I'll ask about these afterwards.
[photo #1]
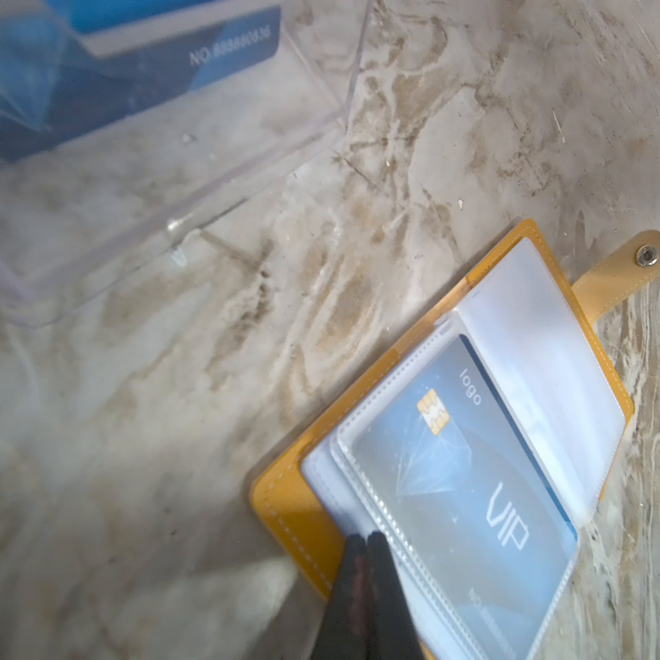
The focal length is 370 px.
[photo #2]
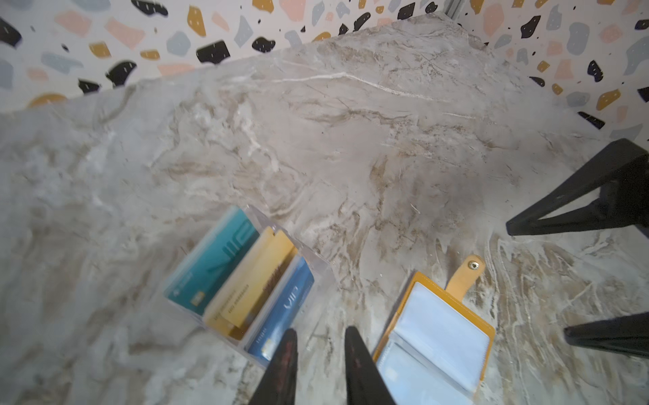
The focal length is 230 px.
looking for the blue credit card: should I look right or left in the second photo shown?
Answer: left
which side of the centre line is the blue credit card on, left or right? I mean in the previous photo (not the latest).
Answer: right
